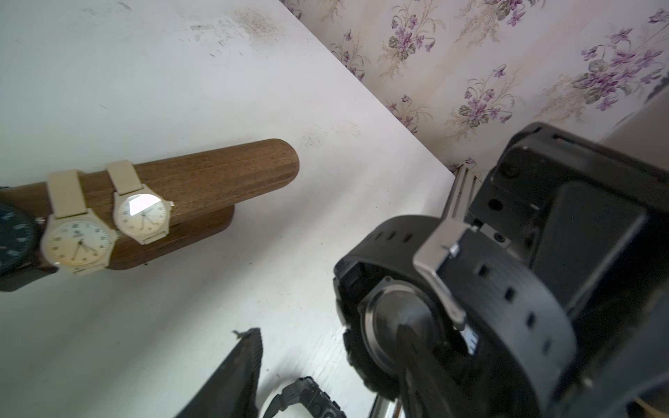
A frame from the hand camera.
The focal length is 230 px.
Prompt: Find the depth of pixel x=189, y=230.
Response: Pixel x=189, y=230 sits about 0.241m away.

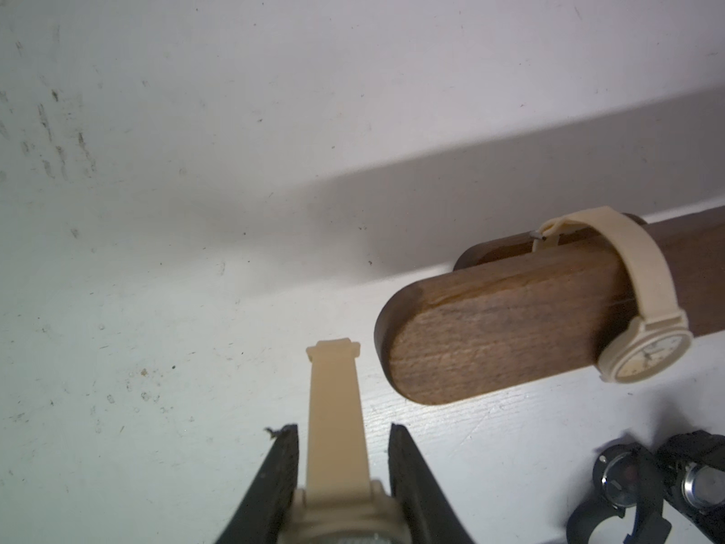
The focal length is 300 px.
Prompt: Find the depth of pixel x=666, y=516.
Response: Pixel x=666, y=516 sits about 0.240m away.

